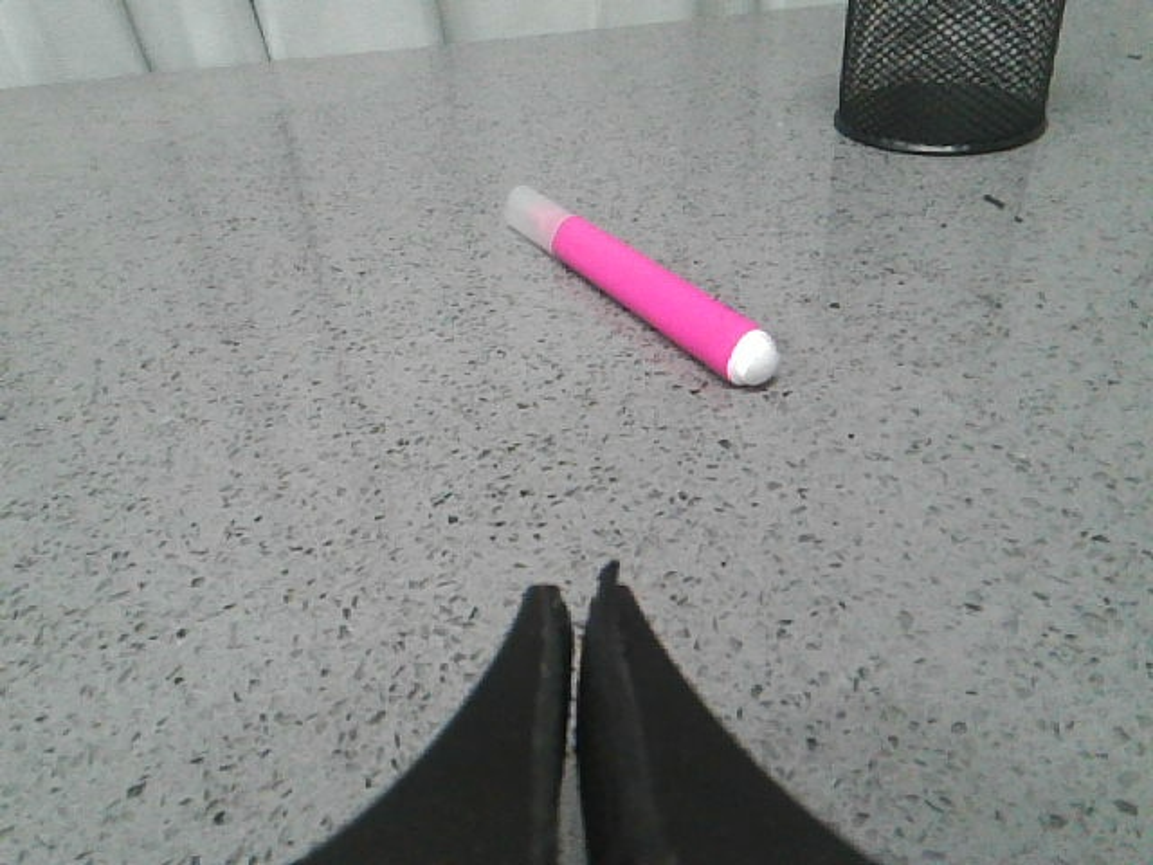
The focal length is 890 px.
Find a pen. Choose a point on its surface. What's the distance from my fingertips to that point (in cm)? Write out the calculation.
Where the fingertips would meet: pixel (574, 649), depth ~ 11.6 cm
Pen: pixel (640, 291), depth ~ 25.7 cm
Ahead = object depth - fingertip depth = 25.7 - 11.6 = 14.1 cm
Right of the fingertips ~ 1.9 cm
Down from the fingertips ~ -6.4 cm
Total distance = sqrt(ahead**2 + right**2 + down**2) = sqrt(14.1**2 + 1.9**2 + (-6.4)**2) = 15.6 cm
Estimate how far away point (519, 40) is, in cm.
54.7
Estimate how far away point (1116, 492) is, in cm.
19.0
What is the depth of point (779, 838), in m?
0.07
